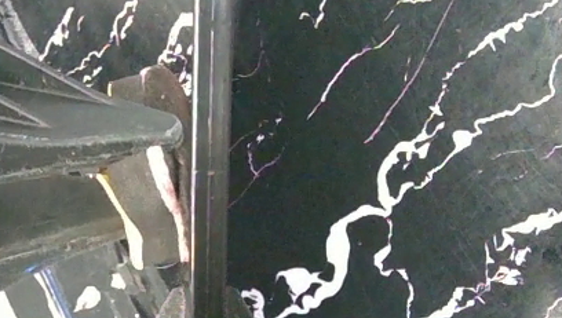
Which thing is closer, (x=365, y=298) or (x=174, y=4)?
(x=365, y=298)

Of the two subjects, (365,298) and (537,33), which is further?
(365,298)

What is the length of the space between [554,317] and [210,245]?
17.4cm

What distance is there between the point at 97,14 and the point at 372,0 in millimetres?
173

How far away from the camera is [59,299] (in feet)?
1.262

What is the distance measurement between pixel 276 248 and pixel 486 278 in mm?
96

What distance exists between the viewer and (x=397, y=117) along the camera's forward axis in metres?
0.249

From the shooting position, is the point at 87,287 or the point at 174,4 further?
the point at 87,287

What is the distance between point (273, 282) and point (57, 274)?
0.591 ft

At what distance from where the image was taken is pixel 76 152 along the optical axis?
15.6cm

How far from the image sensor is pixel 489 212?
23.1 cm

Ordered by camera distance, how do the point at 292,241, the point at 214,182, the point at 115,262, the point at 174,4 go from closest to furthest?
the point at 214,182, the point at 292,241, the point at 174,4, the point at 115,262

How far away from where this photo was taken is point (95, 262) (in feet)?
1.200

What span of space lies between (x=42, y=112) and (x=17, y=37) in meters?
0.263

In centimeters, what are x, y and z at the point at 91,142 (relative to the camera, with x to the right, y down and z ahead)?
(-5.1, -0.4, 15.8)

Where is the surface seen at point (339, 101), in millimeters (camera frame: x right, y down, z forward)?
(24, -24, 263)

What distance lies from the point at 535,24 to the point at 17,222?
0.604ft

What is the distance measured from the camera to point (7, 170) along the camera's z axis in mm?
147

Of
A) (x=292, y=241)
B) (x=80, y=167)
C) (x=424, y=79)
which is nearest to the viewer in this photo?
(x=80, y=167)

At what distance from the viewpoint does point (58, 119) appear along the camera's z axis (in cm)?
16.4

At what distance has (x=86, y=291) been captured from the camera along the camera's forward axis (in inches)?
14.59

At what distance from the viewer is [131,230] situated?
0.166 metres

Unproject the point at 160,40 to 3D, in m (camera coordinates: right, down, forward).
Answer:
(-0.065, -0.062, 0.321)
